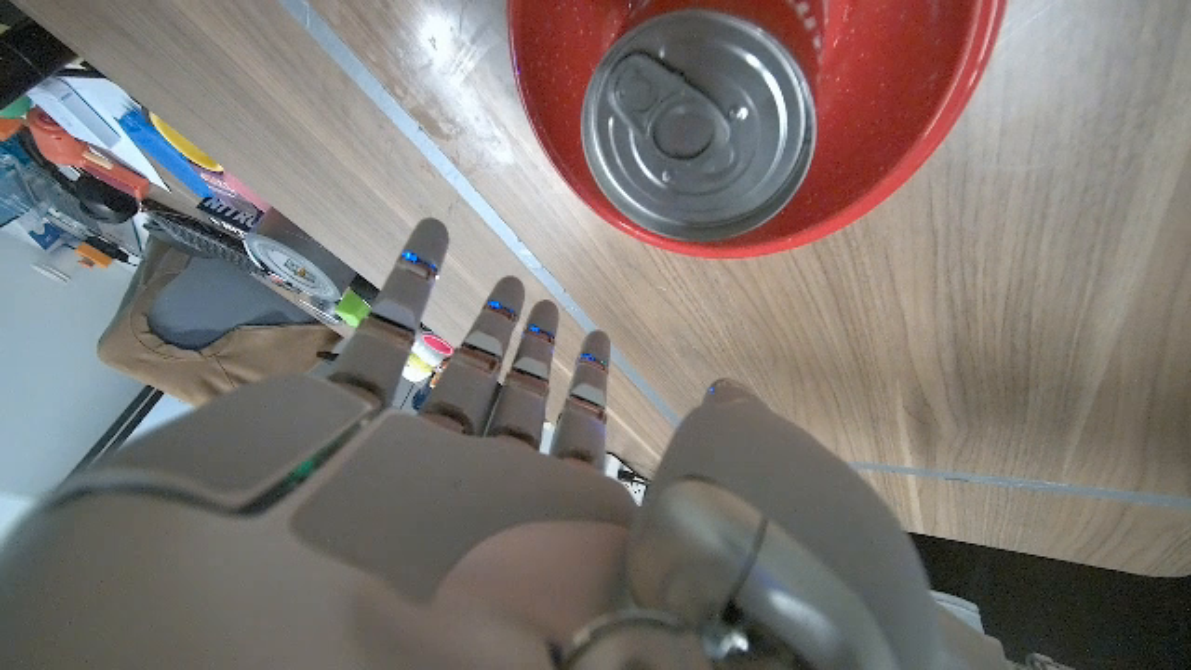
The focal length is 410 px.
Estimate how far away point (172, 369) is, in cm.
120.3
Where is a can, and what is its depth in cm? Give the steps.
Location: (700, 101)
Endpoints: (583, 125), (814, 125)
Size in pixels = 814 - 583 = 231 px
True size ≈ 6.6 cm
Distance from the camera = focal length × true size / size in pixels = 410 × 6.6 / 231 = 11.7 cm
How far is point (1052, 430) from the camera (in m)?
0.32
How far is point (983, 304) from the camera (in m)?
0.25
